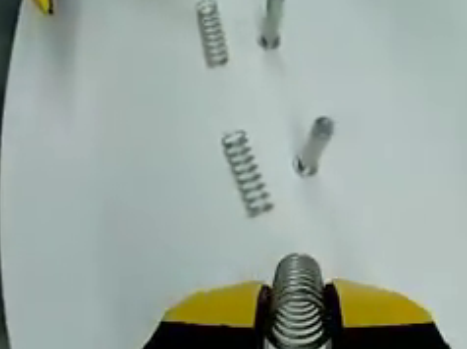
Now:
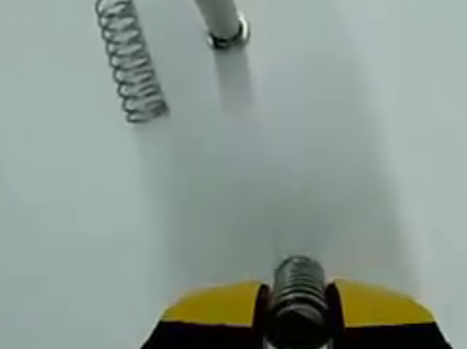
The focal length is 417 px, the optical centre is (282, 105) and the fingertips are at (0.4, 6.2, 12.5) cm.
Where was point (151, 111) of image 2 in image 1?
[262, 209]
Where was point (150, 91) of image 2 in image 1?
[261, 196]
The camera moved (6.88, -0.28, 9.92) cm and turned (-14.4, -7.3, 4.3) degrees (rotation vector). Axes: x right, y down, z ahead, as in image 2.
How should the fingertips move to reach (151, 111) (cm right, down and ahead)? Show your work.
Match in image 1: (262, 209)
Lens distortion: small
Without the rotation = (262, 209) rotated by (14.4, 7.3, -4.3) degrees = (319, 101)
Parallax in x = 319 - 151 = 168 px
Pixels from centre = 319 - 282 = 37 px
Depth = (focal length · move right - pixels from centre · move ahead) / parallax = (417 · 6.88 - 37 · 9.92) / 168 = (2868.96 - 367.04) / 168 = 2501.92 / 168 = 14.9 cm
Right of the camera ≈ -4.9 cm
Down from the camera ≈ 0.2 cm
Offset = (right, down, depth) - fingertips = (-4.9, 0.2, 14.9) - (0.4, 6.2, 12.5) = (-5.3, -6.0, 2.4) cm
If I closed now, would that point be between the fingertips? no
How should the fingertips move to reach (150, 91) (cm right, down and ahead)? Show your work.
Match in image 1: (261, 196)
Lens distortion: small
Without the rotation = (261, 196) rotated by (14.4, 7.3, -4.3) degrees = (317, 89)
Parallax in x = 317 - 150 = 167 px
Pixels from centre = 317 - 282 = 35 px
Depth = (focal length · move right - pixels from centre · move ahead) / parallax = (417 · 6.88 - 35 · 9.92) / 167 = (2868.96 - 347.2) / 167 = 2521.76 / 167 = 15.1 cm
Right of the camera ≈ -5.0 cm
Down from the camera ≈ -0.5 cm
Offset = (right, down, depth) - fingertips = (-5.0, -0.5, 15.1) - (0.4, 6.2, 12.5) = (-5.4, -6.7, 2.6) cm
If I closed now, would that point be between the fingertips? no
